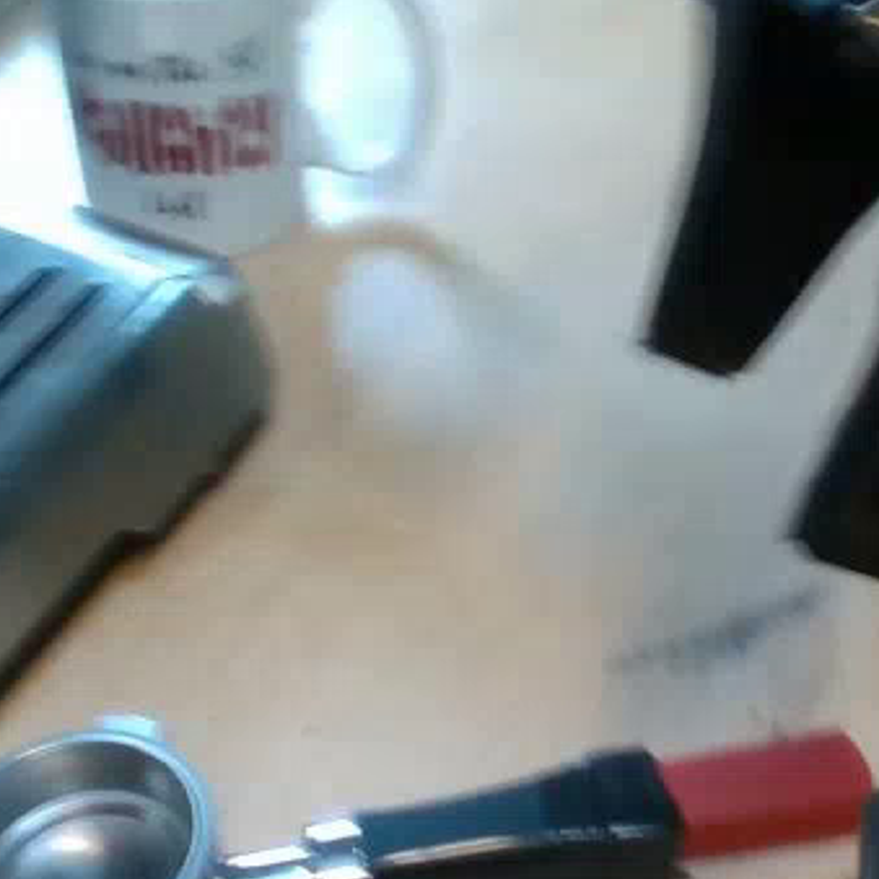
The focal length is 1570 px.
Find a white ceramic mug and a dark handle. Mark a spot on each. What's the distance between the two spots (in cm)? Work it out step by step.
White ceramic mug: pixel (177, 9), depth ≈ 45.7 cm
Dark handle: pixel (592, 825), depth ≈ 34.5 cm
Difference in the image plane ≈ 24.3 cm
Depth difference = 45.7 - 34.5 = 11.2 cm
Total distance = √(difference in the image plane² + depth difference²) = √(24.3² + 11.2²) = 26.8 cm
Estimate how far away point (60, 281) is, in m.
0.42
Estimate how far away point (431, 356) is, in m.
0.49
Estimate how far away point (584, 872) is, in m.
0.35
